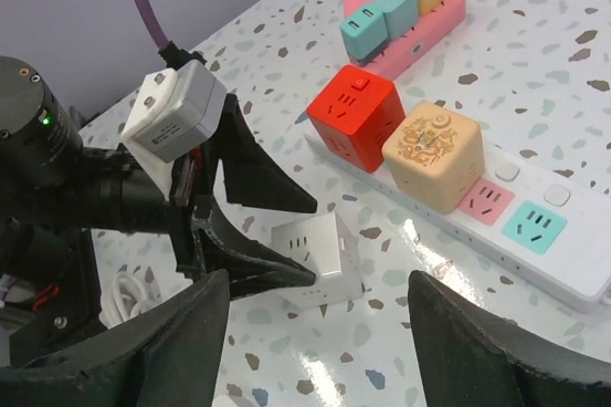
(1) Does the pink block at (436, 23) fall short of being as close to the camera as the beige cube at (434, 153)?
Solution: yes
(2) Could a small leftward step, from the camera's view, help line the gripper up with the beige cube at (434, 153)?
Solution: no
